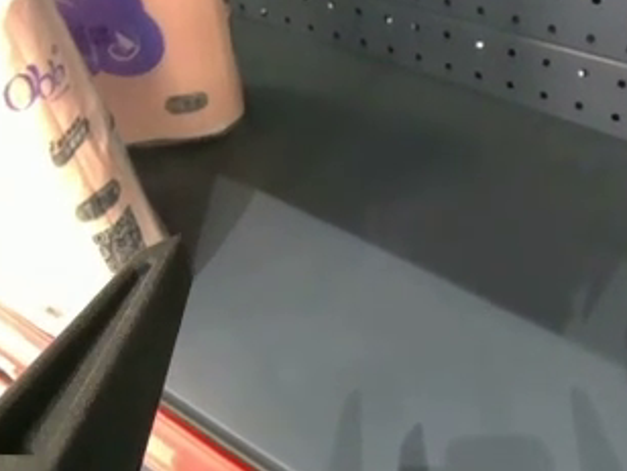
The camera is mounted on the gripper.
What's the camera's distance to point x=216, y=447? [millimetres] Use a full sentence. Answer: In this image, the depth of point x=216, y=447 is roughly 326 mm.
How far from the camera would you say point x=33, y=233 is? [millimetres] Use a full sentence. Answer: Looking through the camera, point x=33, y=233 is about 304 mm away.
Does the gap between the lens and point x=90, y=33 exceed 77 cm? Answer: No
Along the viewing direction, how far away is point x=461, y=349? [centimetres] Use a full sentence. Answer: Along the camera's viewing axis, point x=461, y=349 is 32.9 cm out.
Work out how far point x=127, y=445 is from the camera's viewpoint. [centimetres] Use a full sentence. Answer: The z-distance from the camera to point x=127, y=445 is 9.9 cm.
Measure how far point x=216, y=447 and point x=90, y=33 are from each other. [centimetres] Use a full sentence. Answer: The distance separating point x=216, y=447 and point x=90, y=33 is roughly 22.4 cm.
